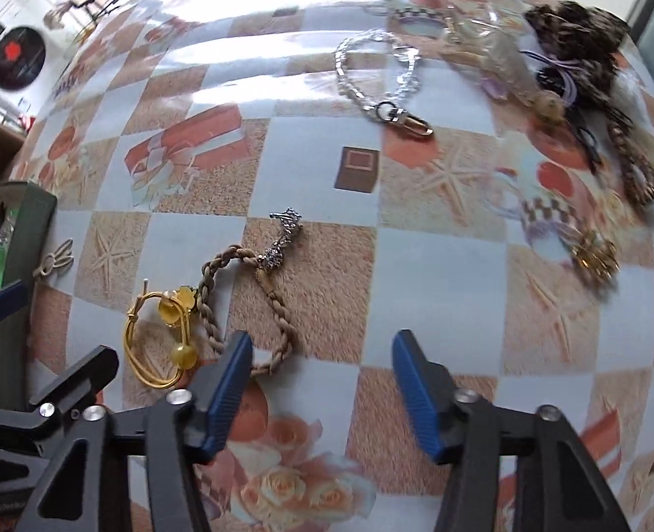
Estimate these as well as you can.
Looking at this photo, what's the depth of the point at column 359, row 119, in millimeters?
155 mm
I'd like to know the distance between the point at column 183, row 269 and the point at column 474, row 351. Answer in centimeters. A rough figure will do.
15 cm
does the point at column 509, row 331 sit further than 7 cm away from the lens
yep
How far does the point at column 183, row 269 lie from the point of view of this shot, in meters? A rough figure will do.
0.15 m
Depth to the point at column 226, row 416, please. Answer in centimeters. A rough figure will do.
8 cm
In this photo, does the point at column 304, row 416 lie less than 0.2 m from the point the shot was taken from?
yep
